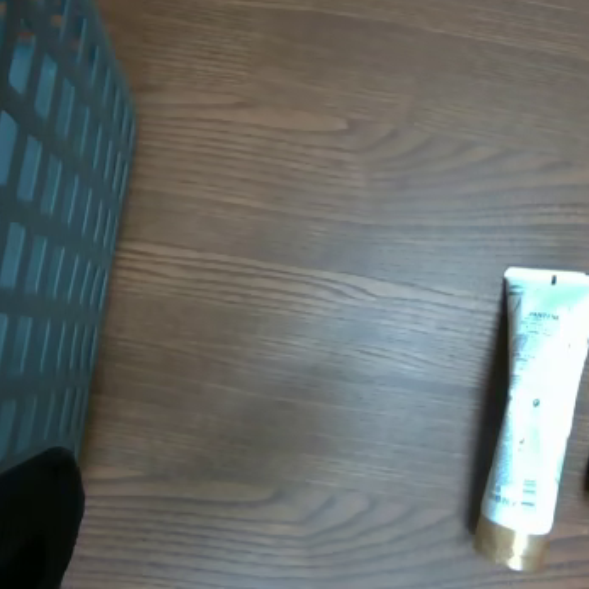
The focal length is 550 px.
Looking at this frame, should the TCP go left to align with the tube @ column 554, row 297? nope
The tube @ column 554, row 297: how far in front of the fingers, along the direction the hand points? About 11.1 inches along the axis.
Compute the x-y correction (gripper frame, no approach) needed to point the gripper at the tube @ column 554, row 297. The gripper should go 5.4 inches right and 4.4 inches down.
